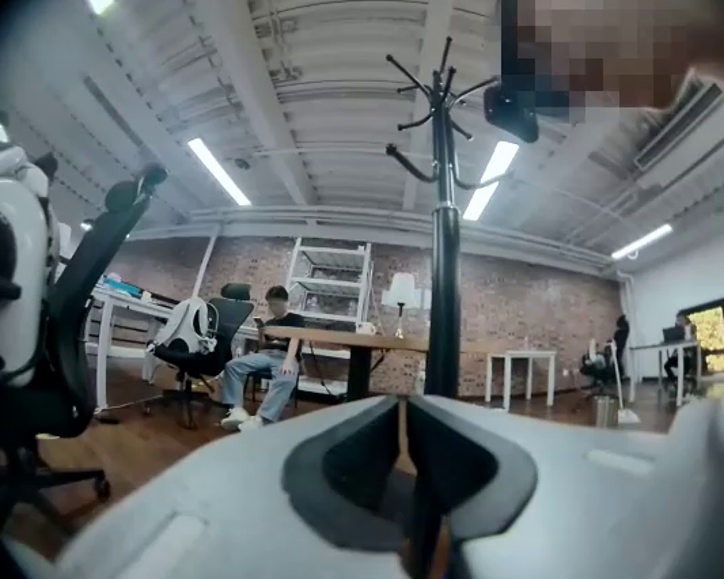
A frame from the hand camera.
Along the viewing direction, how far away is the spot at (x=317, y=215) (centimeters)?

Approx. 287.3 cm

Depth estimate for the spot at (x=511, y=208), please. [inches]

Approx. 89.6 in

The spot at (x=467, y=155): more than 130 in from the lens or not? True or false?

False

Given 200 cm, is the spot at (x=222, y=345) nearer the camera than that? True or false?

True

